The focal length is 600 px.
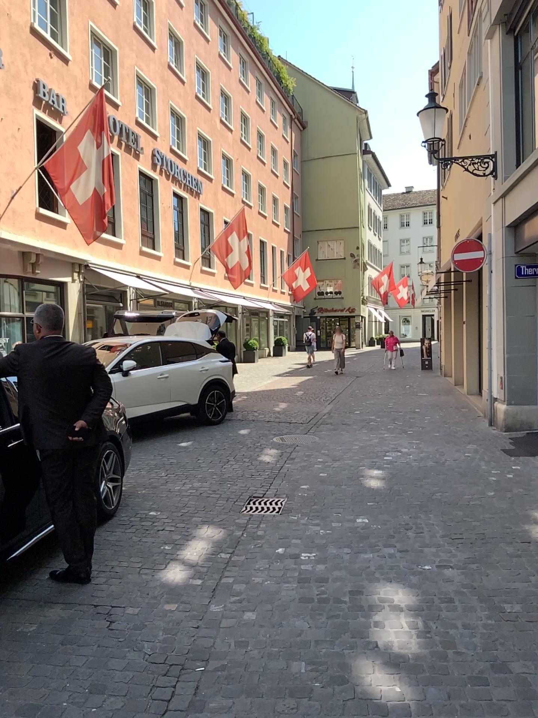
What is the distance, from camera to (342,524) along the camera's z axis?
497cm

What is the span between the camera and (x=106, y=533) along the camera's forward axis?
4.89 metres

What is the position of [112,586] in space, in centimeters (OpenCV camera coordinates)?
(-102, 147, 385)

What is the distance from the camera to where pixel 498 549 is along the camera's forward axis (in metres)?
4.25

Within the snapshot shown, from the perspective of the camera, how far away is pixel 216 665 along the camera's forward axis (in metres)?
2.92

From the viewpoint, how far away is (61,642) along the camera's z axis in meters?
3.14

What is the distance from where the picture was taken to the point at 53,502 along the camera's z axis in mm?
3977

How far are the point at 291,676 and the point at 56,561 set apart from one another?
2.18 metres

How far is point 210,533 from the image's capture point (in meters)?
4.86

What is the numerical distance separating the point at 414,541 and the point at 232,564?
54.0 inches

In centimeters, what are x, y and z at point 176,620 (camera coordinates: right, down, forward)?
(-53, 148, 338)

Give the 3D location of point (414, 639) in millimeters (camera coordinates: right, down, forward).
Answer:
(741, 1446, 3066)

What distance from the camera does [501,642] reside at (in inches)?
118

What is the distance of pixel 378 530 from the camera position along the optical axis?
4770mm
